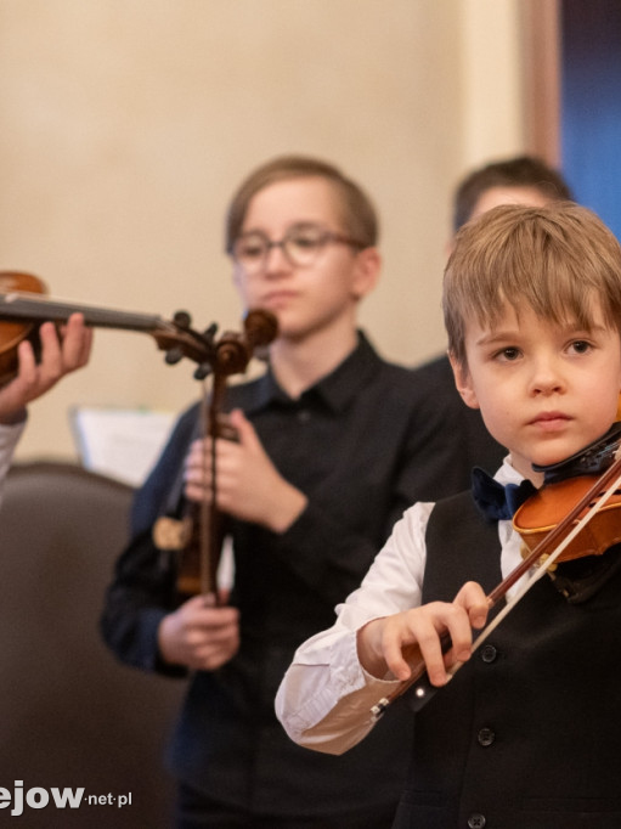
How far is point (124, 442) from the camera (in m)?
5.17
